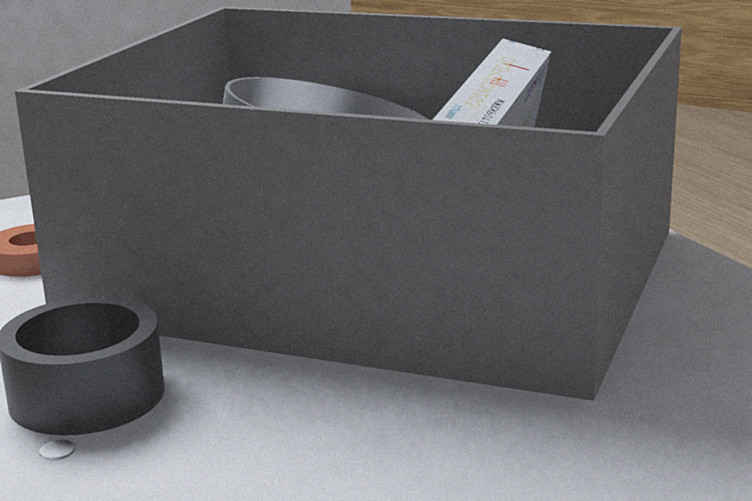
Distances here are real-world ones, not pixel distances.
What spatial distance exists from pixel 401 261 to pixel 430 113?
30.5 cm

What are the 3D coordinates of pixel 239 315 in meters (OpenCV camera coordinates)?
(-0.092, 0.044, 0.836)

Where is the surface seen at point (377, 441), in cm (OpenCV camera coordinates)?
(0.1, 11.2, 72.5)

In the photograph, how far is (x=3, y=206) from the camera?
113.2cm

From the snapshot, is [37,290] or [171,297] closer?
[171,297]

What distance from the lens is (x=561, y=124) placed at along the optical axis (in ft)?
3.328

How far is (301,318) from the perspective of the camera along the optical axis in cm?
81.8

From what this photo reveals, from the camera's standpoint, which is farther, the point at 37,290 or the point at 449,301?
the point at 37,290

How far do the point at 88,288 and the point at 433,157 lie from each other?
0.285m

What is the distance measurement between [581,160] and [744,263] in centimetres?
224.3

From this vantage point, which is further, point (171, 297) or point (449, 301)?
point (171, 297)

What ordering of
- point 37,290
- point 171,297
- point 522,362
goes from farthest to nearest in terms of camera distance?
point 37,290
point 171,297
point 522,362

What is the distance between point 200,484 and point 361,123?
234 mm

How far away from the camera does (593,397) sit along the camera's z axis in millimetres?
761

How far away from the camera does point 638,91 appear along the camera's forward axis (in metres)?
0.795

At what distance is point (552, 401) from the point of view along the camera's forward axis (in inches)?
30.04

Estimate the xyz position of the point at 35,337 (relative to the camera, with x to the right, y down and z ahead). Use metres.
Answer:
(-0.218, 0.056, 0.793)

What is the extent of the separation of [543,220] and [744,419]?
0.554ft

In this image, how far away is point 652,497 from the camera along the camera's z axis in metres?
0.662

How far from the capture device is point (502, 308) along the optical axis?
2.499ft

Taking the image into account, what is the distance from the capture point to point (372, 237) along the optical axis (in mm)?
777

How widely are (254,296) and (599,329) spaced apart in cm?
23.0

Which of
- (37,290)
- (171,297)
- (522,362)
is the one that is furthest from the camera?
(37,290)
